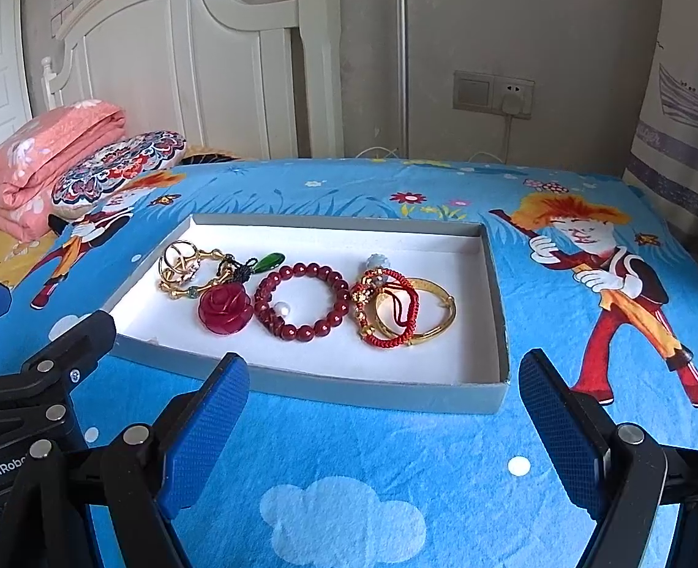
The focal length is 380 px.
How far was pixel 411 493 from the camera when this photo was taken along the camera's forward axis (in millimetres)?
175

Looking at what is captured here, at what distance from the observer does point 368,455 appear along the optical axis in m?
0.196

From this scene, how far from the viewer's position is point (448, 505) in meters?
0.167

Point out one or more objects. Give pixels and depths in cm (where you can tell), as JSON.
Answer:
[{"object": "gold chain bracelet", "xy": [184, 270]}, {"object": "shallow grey tray", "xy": [322, 391], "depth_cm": 21.3}, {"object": "red rose ornament", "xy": [224, 308], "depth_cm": 27.0}, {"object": "gold bangle", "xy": [405, 310]}, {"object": "dark red bead bracelet", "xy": [300, 301]}]

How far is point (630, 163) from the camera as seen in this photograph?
48.4cm

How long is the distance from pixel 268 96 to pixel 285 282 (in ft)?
2.413

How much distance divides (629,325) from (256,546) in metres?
0.305

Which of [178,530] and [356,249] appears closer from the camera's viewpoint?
[178,530]

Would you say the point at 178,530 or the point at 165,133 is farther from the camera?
the point at 165,133

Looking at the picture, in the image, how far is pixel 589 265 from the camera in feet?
1.016

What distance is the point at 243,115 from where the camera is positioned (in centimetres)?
92.0

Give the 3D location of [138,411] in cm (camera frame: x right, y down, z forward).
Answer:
(-14.7, 8.9, 22.3)

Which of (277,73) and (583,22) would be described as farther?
(277,73)

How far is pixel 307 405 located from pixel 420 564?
0.385 ft

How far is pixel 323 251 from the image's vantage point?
1.122 feet

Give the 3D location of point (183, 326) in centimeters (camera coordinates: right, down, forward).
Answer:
(-13.4, 3.5, 28.4)

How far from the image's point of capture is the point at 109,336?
0.143m

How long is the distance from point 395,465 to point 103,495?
15.8 centimetres
